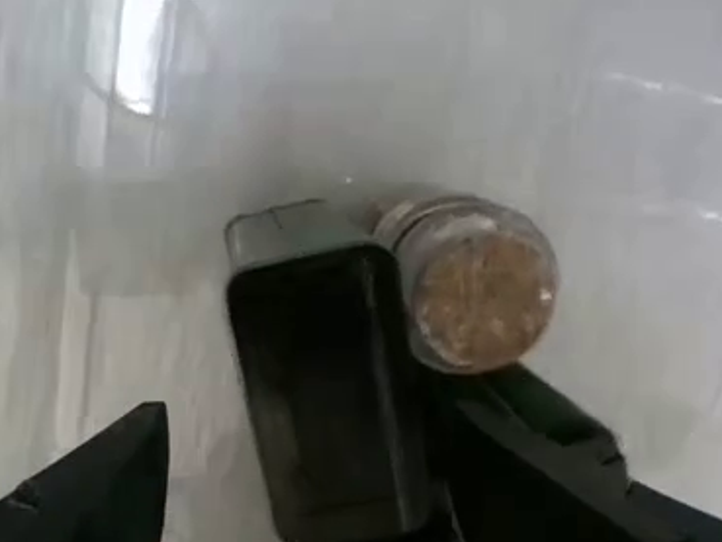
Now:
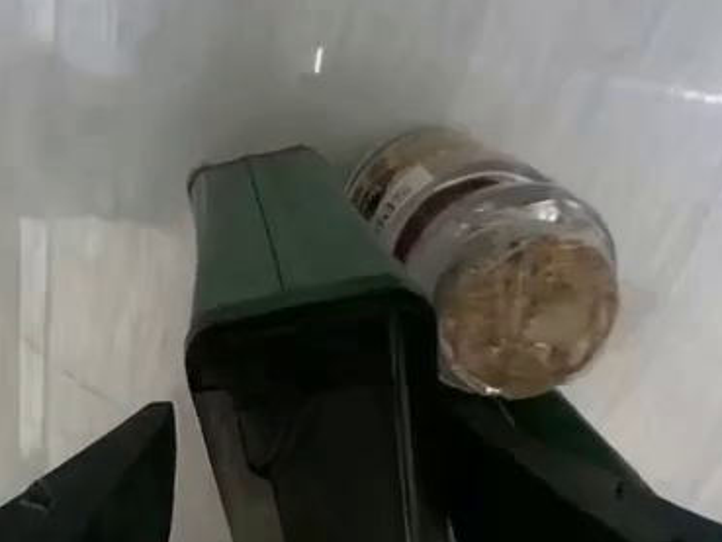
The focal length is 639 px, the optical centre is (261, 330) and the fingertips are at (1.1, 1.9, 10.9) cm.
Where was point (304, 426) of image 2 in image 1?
[311, 352]
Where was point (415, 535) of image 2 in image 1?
[398, 455]
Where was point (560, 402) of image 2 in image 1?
[528, 378]
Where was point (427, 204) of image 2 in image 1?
[406, 226]
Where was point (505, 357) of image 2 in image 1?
[470, 333]
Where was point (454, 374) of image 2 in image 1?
[433, 351]
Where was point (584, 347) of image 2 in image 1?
[530, 320]
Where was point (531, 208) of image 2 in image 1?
[478, 218]
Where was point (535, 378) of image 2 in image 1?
[495, 350]
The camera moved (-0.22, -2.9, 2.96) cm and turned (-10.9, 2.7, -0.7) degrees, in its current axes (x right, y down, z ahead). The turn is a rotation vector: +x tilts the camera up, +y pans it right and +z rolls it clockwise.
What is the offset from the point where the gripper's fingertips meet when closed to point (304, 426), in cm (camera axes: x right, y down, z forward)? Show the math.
In image 1: (311, 352)
Lens distortion: small
Corrected for the turn = (311, 352) rotated by (10.9, -2.7, 0.7) degrees = (282, 230)
Shift in y = 230 - 426 = -196 px
Pixels from centre = 230 - 330 = -100 px
Depth = (focal length * move down - pixels from centre * move ahead) / shift = (639 * (-2.9) - (-100) * 2.96) / (-196) = (-1853.1 - (-296)) / (-196) = -1557.1 / (-196) = 7.9 cm
Right of the camera = (x - centre x) * depth / focal length = (304 - 261) * 7.9 / 639 = 0.5 cm
Down from the camera = (y - centre y) * depth / focal length = (426 - 330) * 7.9 / 639 = 1.2 cm
From the fingertips = (right, down, depth) - fingertips = (0.5, 1.2, 7.9) - (1.1, 1.9, 10.9) = (-0.6, -0.7, -3.0) cm
Between the fingers? maybe
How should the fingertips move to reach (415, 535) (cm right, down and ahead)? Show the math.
In image 1: (398, 455)
Lens distortion: small
Corrected for the turn = (398, 455) rotated by (10.9, -2.7, 0.7) degrees = (364, 333)
Shift in y = 333 - 535 = -202 px
Pixels from centre = 333 - 330 = 3 px
Depth = (focal length * move down - pixels from centre * move ahead) / shift = (639 * (-2.9) - 3 * 2.96) / (-202) = (-1853.1 - 8.88) / (-202) = -1861.98 / (-202) = 9.2 cm
Right of the camera = (x - centre x) * depth / focal length = (415 - 261) * 9.2 / 639 = 2.2 cm
Down from the camera = (y - centre y) * depth / focal length = (535 - 330) * 9.2 / 639 = 3.0 cm
From the fingertips = (right, down, depth) - fingertips = (2.2, 3.0, 9.2) - (1.1, 1.9, 10.9) = (1.1, 1.1, -1.7) cm
Between the fingers? yes
